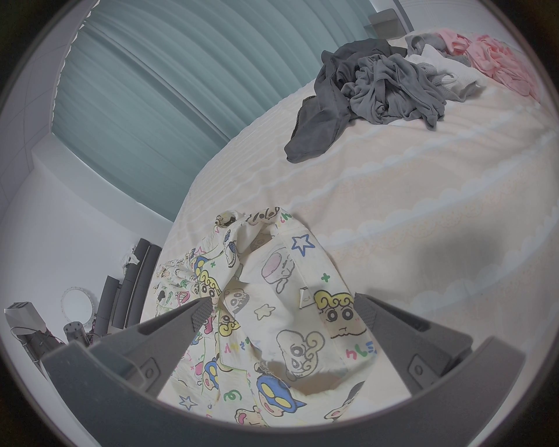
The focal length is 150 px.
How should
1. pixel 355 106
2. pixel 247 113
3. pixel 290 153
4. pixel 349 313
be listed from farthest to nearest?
pixel 247 113 → pixel 290 153 → pixel 355 106 → pixel 349 313

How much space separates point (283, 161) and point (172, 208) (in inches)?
87.00

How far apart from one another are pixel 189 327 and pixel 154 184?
2.17 m

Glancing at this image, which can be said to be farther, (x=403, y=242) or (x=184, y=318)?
(x=403, y=242)

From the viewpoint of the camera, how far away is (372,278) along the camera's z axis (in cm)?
11.0

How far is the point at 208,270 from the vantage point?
0.578 feet

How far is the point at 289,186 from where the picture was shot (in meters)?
0.25

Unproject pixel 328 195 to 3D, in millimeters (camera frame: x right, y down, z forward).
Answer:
(63, -35, 184)

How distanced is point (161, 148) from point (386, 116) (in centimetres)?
180.6

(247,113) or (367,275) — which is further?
(247,113)

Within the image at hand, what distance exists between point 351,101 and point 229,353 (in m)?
0.40

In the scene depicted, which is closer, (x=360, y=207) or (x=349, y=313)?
(x=349, y=313)

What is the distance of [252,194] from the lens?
1.032 ft

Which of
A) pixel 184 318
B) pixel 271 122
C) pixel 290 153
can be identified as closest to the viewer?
pixel 184 318

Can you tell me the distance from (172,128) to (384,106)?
1.61 metres

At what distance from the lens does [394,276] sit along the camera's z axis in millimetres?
100

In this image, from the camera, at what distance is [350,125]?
8.92 inches

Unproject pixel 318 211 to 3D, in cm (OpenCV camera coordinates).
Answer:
(4.8, -1.5, 18.2)

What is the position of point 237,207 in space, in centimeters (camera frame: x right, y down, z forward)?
(-9.4, -3.6, 33.2)

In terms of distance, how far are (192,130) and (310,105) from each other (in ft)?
4.17

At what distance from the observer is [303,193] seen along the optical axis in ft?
0.71

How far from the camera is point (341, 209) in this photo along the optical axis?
0.16 metres

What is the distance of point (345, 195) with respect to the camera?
16.7 cm
